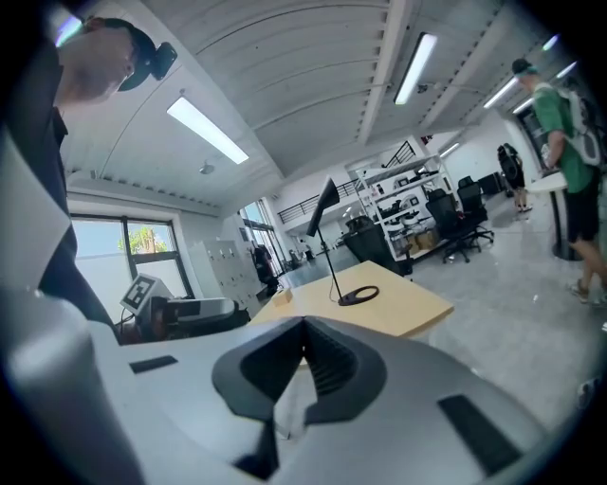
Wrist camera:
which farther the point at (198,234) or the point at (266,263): The point at (266,263).
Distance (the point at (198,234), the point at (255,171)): 1.70 meters.
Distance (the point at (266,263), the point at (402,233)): 3.01 meters.
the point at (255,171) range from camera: 2.56 meters.
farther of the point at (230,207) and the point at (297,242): The point at (297,242).
